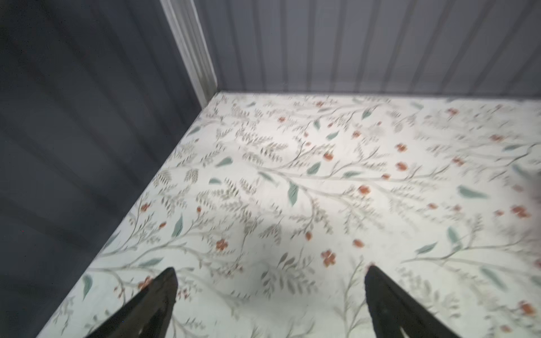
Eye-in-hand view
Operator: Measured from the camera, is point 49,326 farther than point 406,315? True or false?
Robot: True.
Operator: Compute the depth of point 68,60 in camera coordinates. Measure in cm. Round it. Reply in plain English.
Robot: Maybe 24 cm.
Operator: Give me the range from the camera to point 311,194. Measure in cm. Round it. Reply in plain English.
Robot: 27 cm, roughly.
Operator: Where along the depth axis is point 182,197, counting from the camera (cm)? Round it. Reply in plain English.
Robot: The camera is 29 cm from point 182,197.
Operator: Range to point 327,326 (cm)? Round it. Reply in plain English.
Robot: The depth is 18 cm.
